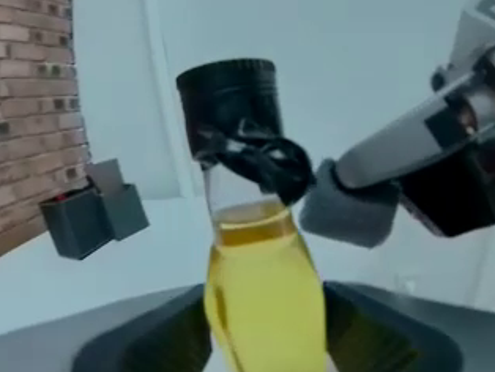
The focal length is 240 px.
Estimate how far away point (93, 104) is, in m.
0.694
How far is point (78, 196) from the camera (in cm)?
37.0
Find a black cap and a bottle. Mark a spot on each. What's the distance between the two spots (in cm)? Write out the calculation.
Black cap: at (230, 104), depth ≈ 7.7 cm
Bottle: at (267, 330), depth ≈ 8.2 cm
Difference in the image plane ≈ 8.5 cm
Depth difference = 8.2 - 7.7 = 0.5 cm
Distance = √(difference in the image plane² + depth difference²) = √(8.5² + 0.5²) = 8.5 cm
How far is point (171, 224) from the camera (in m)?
0.467
